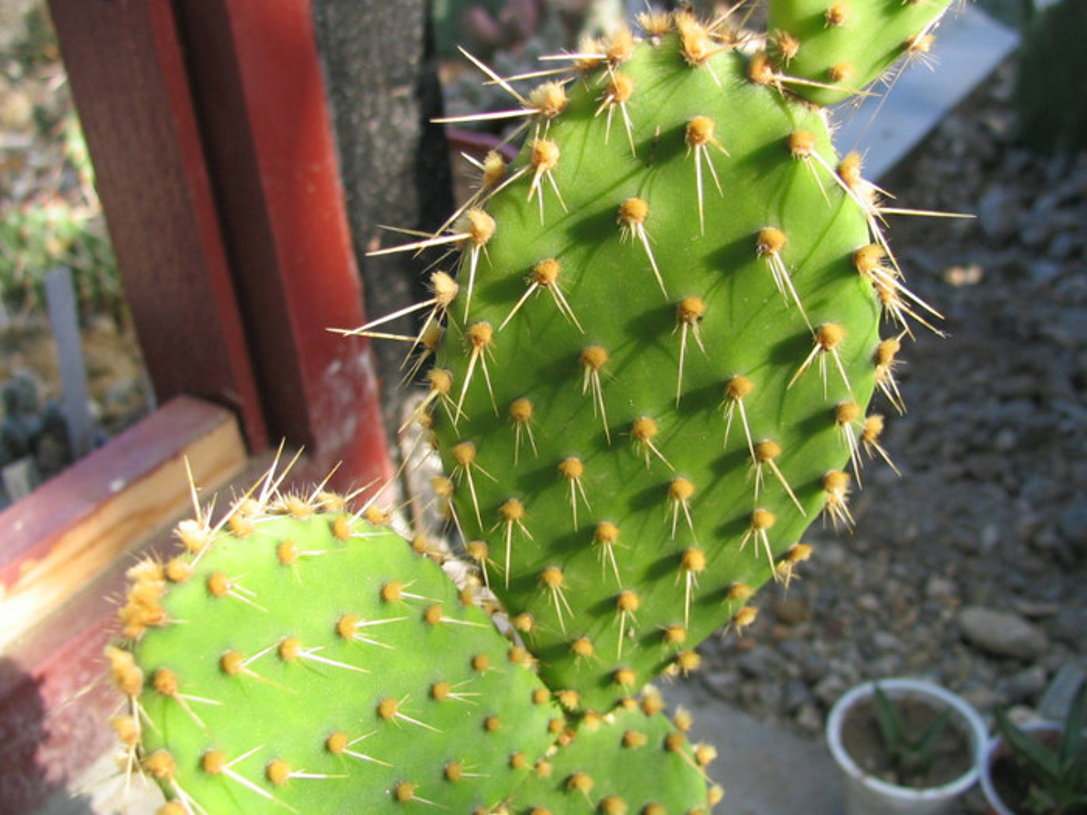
Prompt: What's the camera's distance to the smaller cactus pad at 320,676?
Response: 411 millimetres.

Prompt: The gray stone at 1002,632 vs the prickly pear cactus at 660,354: is the first one nearer the camera?
Response: Nope.

Prompt: dist the prickly pear cactus at 660,354 to the gray stone at 1002,632?
Response: 421 millimetres.

Prompt: How far does the camera sit from the green plant in pot at 909,739?
Response: 692 millimetres.

